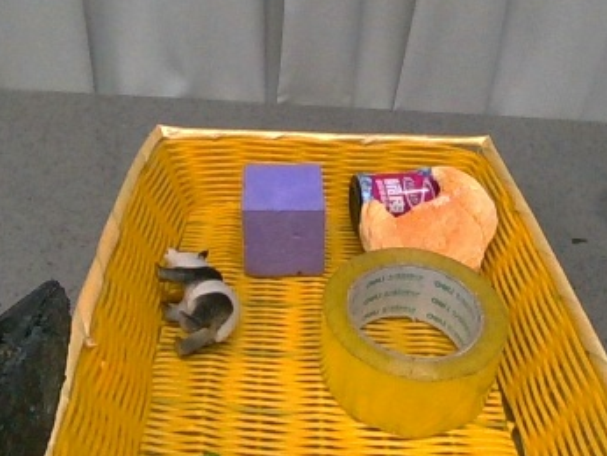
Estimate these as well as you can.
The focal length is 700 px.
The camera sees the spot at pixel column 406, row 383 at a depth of 381 millimetres.
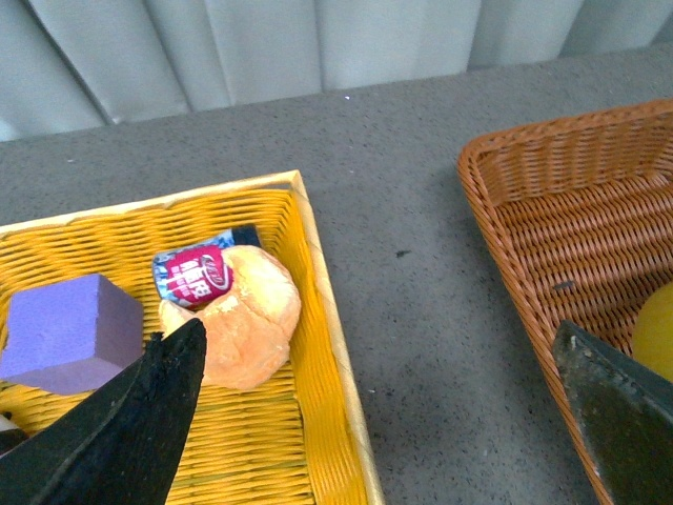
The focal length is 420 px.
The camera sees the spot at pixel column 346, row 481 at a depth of 224 millimetres.
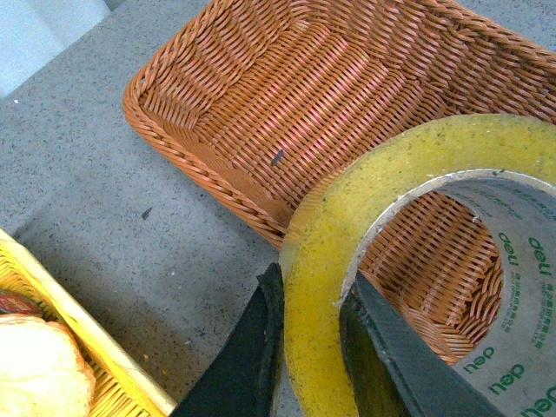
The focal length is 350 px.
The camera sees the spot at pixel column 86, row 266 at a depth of 292 millimetres.
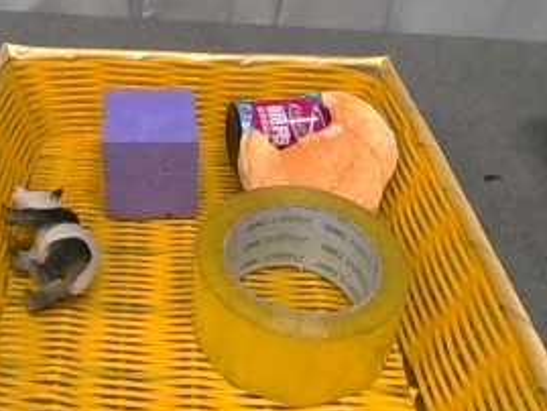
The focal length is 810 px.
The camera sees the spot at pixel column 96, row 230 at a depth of 492 millimetres.
